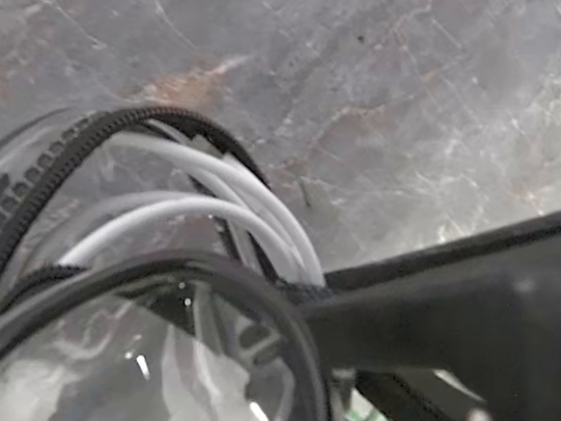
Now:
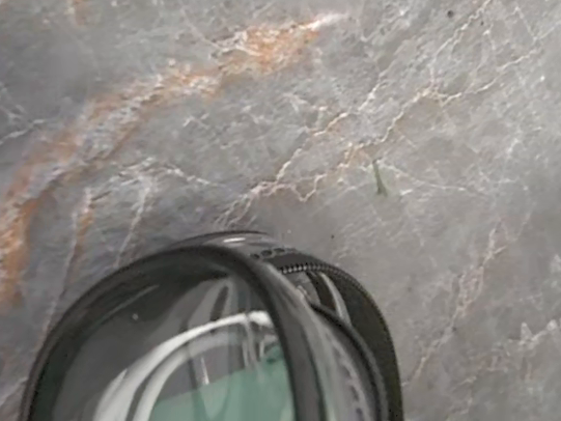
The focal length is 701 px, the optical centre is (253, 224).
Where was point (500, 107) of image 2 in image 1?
[430, 112]
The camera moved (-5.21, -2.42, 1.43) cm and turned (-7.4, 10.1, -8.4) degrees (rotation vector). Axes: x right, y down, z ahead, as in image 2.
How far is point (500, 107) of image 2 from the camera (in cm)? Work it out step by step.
In image 1: (430, 112)
Lens distortion: small, but non-square pixels can throw off triangulation
Depth ≈ 21.7 cm
